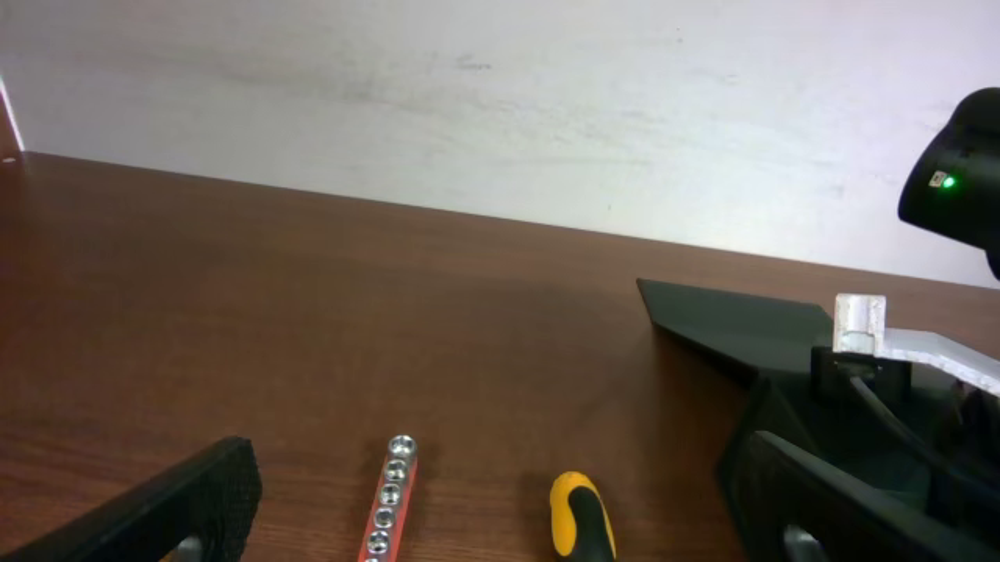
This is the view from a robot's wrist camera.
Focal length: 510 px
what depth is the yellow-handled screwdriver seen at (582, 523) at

Depth: 0.243m.

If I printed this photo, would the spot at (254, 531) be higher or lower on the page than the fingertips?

In the photo, the spot at (254, 531) appears lower than the fingertips.

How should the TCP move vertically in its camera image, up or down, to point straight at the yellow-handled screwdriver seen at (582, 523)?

Down, toward the yellow-handled screwdriver seen at (582, 523).

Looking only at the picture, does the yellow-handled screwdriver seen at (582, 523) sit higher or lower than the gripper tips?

In the picture, the yellow-handled screwdriver seen at (582, 523) appears lower than the gripper tips.

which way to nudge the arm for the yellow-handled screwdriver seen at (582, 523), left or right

Hmm, right.

